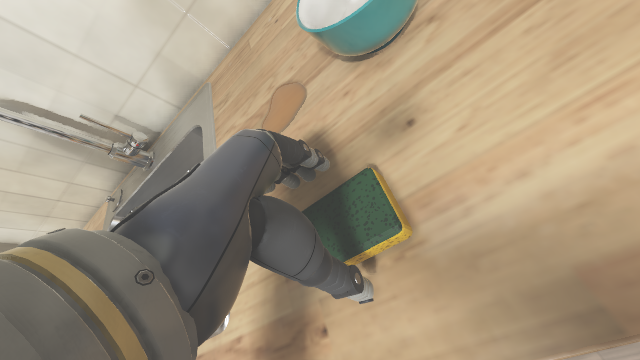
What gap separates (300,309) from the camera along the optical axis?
0.759 feet

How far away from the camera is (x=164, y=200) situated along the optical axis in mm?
79

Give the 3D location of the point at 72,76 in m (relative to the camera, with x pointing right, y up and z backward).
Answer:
(-0.497, 0.208, -0.486)

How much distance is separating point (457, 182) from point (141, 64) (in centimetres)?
62.4

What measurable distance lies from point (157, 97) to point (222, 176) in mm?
616

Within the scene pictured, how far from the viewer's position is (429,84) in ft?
0.73

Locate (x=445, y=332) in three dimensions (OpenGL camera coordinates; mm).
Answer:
(83, -101, -160)

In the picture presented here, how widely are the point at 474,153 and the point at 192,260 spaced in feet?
0.64

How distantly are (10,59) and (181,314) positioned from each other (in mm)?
692

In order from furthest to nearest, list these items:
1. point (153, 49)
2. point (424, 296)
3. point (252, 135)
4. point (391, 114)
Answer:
point (153, 49) → point (391, 114) → point (424, 296) → point (252, 135)

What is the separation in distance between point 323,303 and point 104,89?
636mm

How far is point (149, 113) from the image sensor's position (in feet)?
1.95

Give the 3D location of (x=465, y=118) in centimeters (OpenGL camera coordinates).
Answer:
(11.7, 4.9, -19.4)

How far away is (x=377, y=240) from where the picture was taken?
177 mm

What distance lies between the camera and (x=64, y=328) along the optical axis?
0.143ft

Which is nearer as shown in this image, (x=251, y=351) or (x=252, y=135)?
(x=252, y=135)

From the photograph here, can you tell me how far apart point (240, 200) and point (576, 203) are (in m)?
0.19

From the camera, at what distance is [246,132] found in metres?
0.13

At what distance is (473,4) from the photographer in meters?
0.22

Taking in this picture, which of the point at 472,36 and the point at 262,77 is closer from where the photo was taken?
the point at 472,36

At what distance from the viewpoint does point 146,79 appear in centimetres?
53.1

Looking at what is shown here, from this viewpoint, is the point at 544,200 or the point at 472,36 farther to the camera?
the point at 472,36

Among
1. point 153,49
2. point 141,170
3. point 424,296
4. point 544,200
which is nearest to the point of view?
point 544,200
